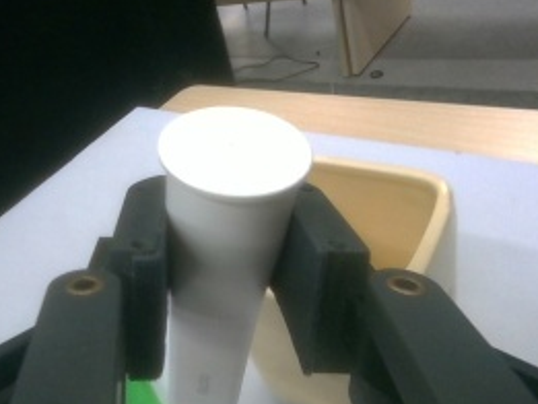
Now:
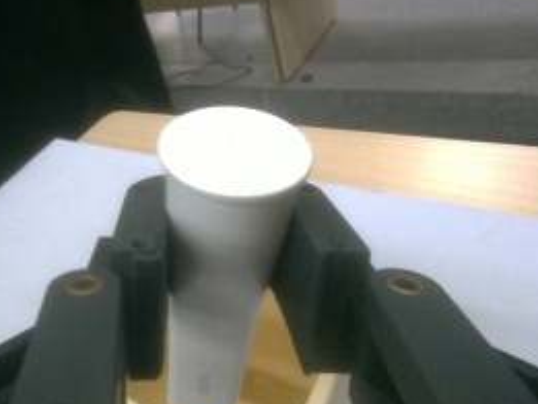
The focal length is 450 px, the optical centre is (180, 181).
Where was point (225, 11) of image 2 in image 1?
[295, 6]
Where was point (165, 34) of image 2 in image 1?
[232, 28]
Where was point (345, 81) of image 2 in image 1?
[418, 78]
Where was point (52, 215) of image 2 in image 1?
[136, 170]
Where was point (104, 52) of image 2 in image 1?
[174, 40]
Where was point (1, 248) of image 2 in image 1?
[89, 196]
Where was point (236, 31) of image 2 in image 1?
[304, 27]
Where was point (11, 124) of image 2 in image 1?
[84, 106]
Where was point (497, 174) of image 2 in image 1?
out of view
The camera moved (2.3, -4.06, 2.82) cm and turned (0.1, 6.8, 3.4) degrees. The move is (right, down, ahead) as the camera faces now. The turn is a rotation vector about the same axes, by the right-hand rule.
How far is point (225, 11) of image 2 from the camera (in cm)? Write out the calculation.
In image 1: (295, 6)
Lens distortion: small
Without the rotation = (295, 6) rotated by (-0.1, -6.8, -3.4) degrees = (229, 6)
Parallax in y = 6 - 11 = -5 px, too small to triangulate
Estimated depth: about 265.0 cm
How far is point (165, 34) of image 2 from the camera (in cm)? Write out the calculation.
In image 1: (232, 28)
Lens distortion: small
Without the rotation = (232, 28) rotated by (-0.1, -6.8, -3.4) degrees = (169, 28)
Parallax in y = 28 - 34 = -6 px, too small to triangulate
Estimated depth: about 266.5 cm
